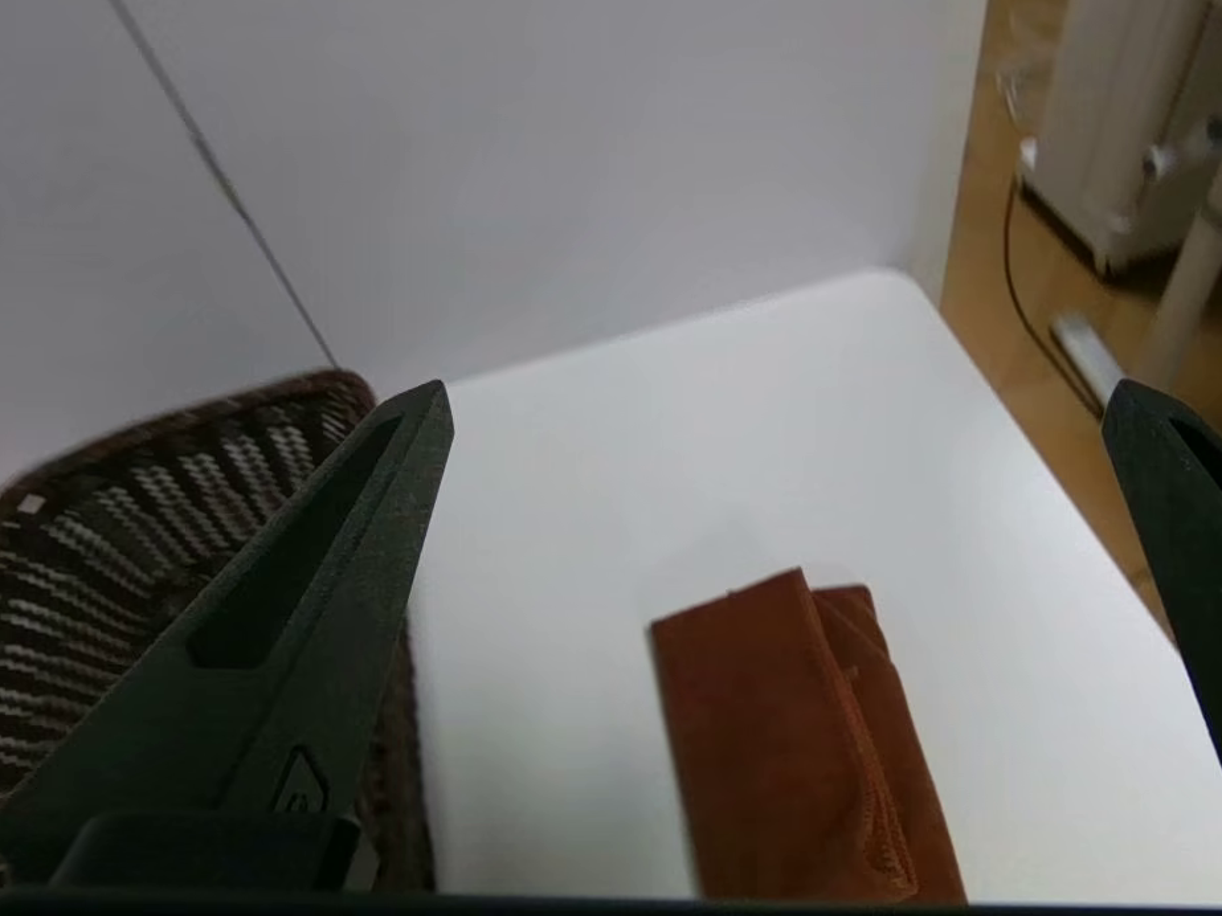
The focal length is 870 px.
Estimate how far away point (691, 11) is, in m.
0.433
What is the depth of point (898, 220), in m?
0.572
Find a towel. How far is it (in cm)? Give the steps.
Pixel: (793, 744)
Edge pixels: (679, 791), (915, 726)
Apparent size = sqrt((915 - 679)**2 + (791 - 726)**2) = 245 px
Physical size ~ 11.3 cm
Distance from the camera = focal length * physical size / apparent size = 870 * 11.3 / 245 = 40.1 cm
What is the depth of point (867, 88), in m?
0.495
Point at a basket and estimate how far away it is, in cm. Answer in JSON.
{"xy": [47, 585], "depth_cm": 44.3}
